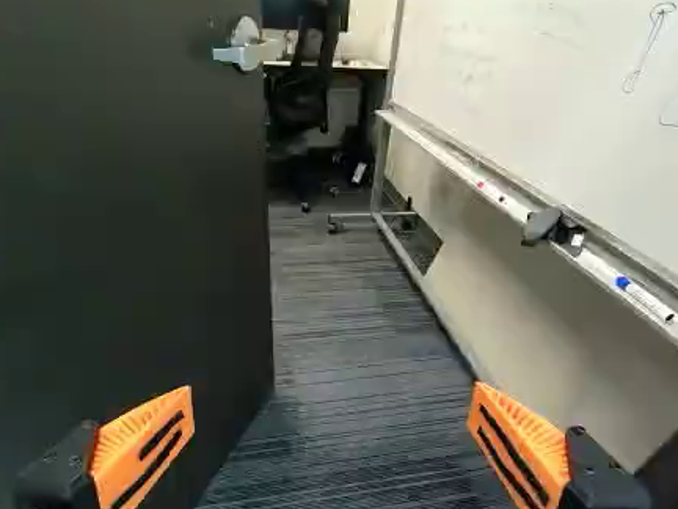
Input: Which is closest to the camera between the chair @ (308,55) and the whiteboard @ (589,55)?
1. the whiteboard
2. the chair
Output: 1
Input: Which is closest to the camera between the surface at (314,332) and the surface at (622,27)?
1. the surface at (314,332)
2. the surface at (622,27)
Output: 2
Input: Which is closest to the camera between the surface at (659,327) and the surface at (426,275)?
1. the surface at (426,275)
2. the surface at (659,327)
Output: 2
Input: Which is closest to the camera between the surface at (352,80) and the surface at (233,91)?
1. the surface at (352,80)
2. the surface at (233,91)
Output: 2
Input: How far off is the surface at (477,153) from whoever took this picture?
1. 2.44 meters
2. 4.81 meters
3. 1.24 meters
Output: 3
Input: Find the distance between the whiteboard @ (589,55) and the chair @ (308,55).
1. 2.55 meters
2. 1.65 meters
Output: 2
